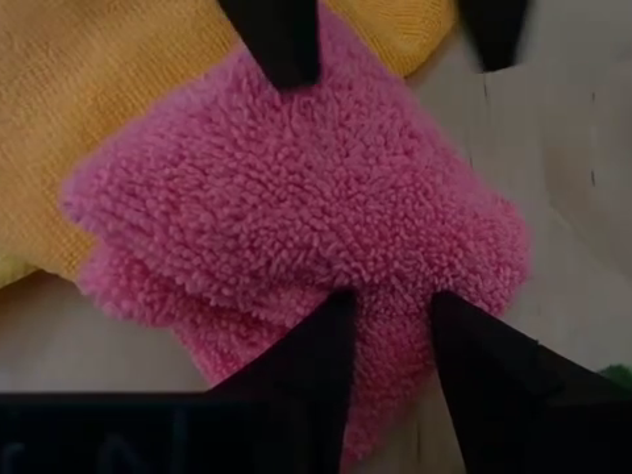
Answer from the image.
For alignment with the yellow towel at [57, 66], the direction of travel is left.
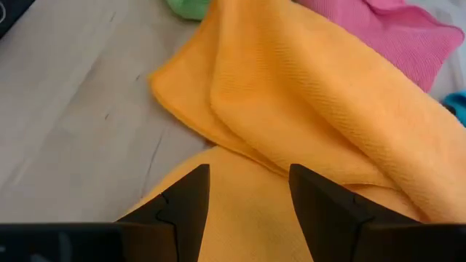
For alignment with the pink cloth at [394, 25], the direction of travel is right.
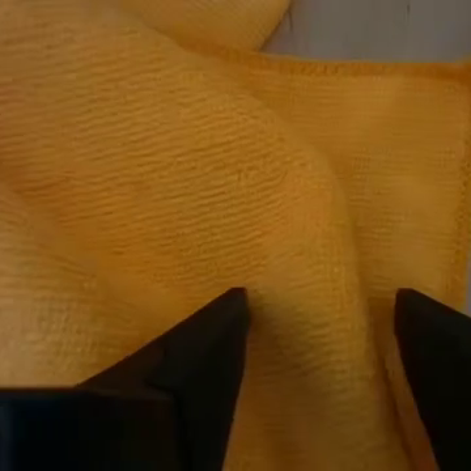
For alignment with the large orange towel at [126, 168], the direction of travel is left.
